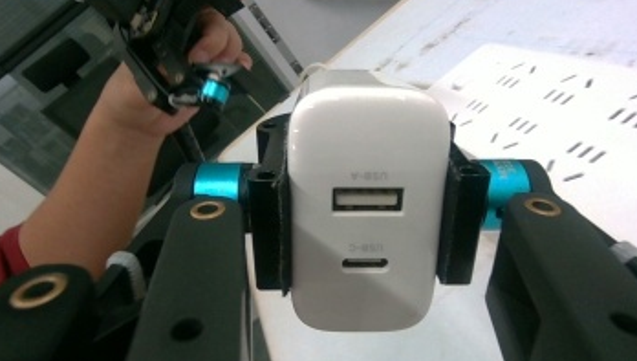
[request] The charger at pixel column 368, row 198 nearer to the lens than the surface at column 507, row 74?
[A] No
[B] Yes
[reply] [B] Yes
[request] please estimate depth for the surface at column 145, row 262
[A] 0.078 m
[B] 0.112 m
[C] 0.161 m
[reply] [A] 0.078 m
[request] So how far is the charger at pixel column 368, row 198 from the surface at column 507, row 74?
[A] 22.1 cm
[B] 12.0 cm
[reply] [A] 22.1 cm
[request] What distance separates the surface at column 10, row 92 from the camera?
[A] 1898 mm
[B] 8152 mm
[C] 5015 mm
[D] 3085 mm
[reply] [A] 1898 mm
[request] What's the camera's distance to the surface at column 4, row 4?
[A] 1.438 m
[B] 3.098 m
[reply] [A] 1.438 m
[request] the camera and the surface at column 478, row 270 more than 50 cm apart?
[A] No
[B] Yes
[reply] [A] No
